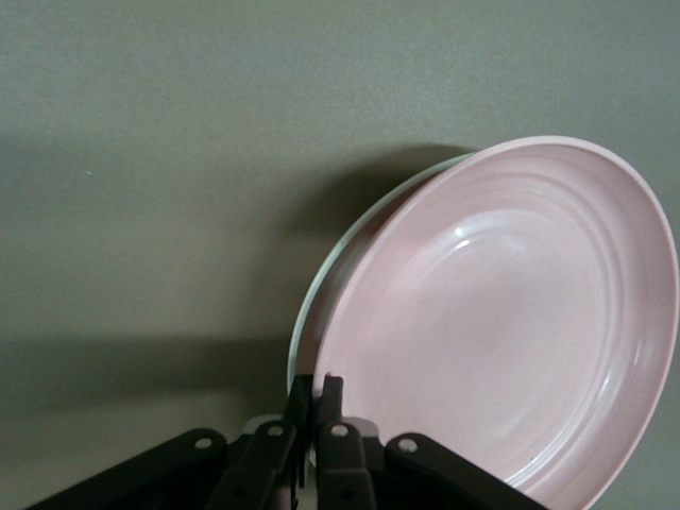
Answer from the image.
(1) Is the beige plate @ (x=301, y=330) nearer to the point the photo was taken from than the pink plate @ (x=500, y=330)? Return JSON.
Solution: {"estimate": true}
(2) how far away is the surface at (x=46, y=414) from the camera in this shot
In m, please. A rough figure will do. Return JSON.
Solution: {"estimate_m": 0.17}
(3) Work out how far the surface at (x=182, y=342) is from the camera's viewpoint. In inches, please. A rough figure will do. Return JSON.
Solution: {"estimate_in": 7}
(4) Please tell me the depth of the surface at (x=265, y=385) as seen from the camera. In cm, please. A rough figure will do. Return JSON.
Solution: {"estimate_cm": 20}
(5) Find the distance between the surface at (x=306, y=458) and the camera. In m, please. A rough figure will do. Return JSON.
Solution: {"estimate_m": 0.14}
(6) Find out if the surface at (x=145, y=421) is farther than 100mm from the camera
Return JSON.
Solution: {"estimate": true}
